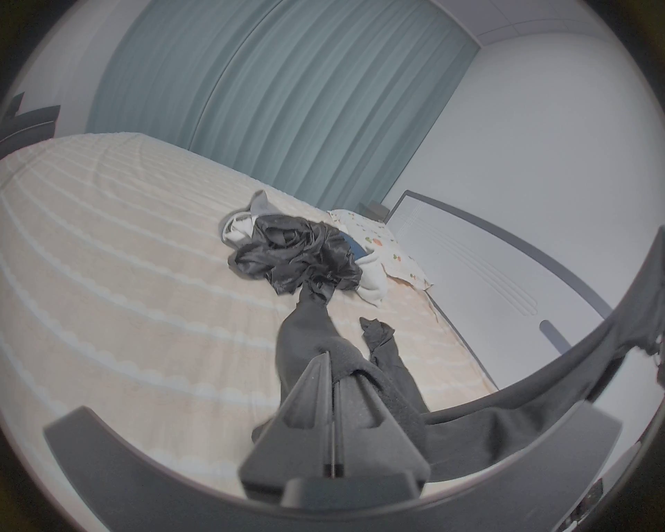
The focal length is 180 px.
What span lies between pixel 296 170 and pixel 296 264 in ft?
4.125

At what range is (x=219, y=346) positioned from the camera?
189mm

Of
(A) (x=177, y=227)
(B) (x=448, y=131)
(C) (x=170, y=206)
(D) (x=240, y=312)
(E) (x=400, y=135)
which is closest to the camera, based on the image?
(D) (x=240, y=312)

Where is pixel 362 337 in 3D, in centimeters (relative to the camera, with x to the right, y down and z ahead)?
(6.5, 14.6, 35.0)

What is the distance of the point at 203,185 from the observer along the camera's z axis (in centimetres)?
53.6

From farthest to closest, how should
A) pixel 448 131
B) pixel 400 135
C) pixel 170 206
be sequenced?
pixel 400 135, pixel 448 131, pixel 170 206

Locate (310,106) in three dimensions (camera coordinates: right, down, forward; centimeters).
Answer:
(-16.0, -121.5, 108.5)

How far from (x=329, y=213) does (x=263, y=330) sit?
1067 mm

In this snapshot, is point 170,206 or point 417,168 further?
point 417,168

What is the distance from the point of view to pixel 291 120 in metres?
1.126

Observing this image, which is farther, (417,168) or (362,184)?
(362,184)

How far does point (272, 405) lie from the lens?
0.166m

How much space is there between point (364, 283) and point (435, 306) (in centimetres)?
48.2

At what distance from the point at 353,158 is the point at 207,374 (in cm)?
163.0

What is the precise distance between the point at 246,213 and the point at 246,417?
1.231 feet

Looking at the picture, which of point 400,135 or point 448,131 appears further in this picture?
point 400,135

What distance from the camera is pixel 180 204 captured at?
368 mm

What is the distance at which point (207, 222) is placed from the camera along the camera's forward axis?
0.381m

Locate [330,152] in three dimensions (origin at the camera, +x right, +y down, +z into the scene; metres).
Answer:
(-0.002, -0.910, 1.304)

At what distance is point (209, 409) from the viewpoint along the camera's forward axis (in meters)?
0.126

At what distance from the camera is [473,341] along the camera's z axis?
519 millimetres

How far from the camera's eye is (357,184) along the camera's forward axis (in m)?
1.525

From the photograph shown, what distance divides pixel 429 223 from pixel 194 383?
1123 mm
